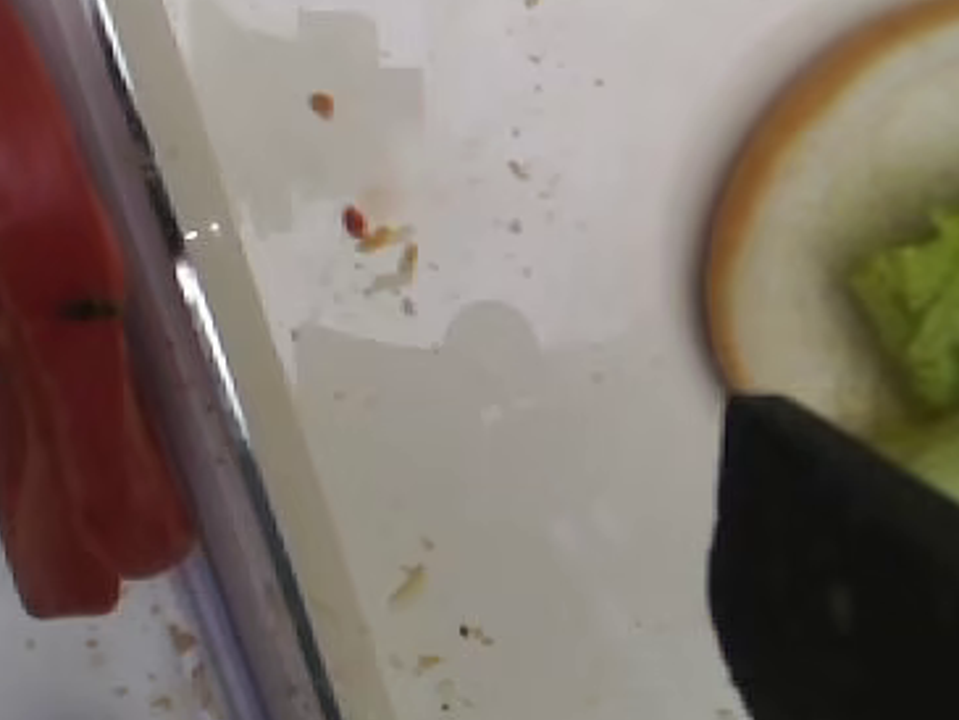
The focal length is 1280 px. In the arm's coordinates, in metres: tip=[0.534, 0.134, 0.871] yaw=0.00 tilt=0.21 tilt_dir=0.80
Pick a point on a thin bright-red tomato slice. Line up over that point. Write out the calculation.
Thin bright-red tomato slice: at (48, 245)
Where the gripper would land: (212, 248)
Offset right in the picture ≈ -0.025 m
Offset up in the picture ≈ 0.014 m
Picture right, in the arm's axes = (cos(yaw), sin(yaw)) = (cos(0.00), sin(0.00)) = (1.000, 0.000)
Picture up, in the arm's axes = (-sin(yaw), cos(yaw)) = (0.000, 1.000)
Move = offset right × picture right + offset up × picture up = -0.025 × (1.000, 0.000) + 0.014 × (0.000, 1.000) = (-0.025, 0.014) m
Goal = tip + move = (0.534, 0.134) + (-0.025, 0.014) = (0.509, 0.148) m
Length of the move = √((-0.025)² + 0.014²) = 0.029 m
Lined up already (within 0.02 m)? 0.029 ≥ 0.02, so no
